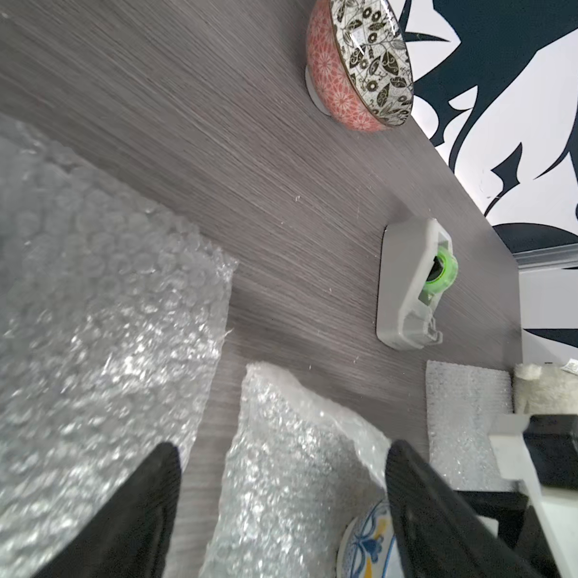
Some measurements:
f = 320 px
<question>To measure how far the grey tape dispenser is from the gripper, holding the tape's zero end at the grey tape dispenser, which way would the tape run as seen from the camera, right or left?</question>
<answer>Left.</answer>
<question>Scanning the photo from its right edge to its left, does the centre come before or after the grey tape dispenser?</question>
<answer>After.</answer>
